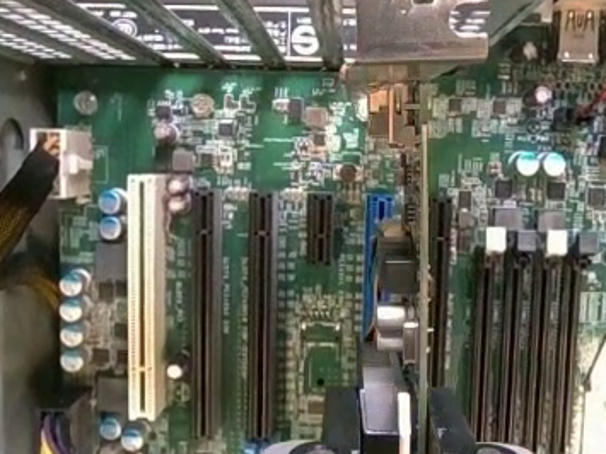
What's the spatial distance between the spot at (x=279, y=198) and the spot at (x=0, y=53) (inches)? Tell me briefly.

roughly 3.9 inches

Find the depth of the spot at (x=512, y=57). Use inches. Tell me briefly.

Approximately 9.0 inches.

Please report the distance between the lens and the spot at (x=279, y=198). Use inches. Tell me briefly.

9.5 inches, roughly.

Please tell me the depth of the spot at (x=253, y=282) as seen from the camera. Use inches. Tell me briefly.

9.3 inches.

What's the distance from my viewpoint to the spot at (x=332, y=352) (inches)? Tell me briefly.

The spot at (x=332, y=352) sits about 9.6 inches away.

